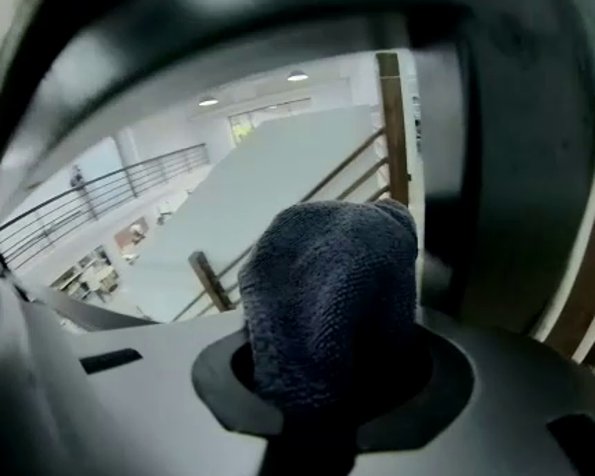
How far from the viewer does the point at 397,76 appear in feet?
2.931

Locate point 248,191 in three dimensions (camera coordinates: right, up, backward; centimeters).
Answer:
(-40.3, 36.4, -167.5)

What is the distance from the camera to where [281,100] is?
6.037m

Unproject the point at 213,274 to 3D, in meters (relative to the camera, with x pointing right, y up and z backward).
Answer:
(-0.908, -0.408, -2.299)

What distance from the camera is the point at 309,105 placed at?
609.7cm

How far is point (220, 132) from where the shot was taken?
7.170 m

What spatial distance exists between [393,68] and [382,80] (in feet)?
0.337

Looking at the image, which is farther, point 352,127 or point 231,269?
point 231,269

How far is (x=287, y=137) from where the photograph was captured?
138.2 centimetres

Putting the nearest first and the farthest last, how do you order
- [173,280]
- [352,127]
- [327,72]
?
1. [352,127]
2. [173,280]
3. [327,72]

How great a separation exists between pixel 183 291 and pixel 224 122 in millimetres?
6601

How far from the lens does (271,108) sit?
21.151ft

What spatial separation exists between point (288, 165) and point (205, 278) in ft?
5.003

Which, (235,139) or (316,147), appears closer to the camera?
(316,147)

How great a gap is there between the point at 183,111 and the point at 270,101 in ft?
10.713

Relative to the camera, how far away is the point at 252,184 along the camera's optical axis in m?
1.635

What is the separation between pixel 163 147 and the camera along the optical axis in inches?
234.04
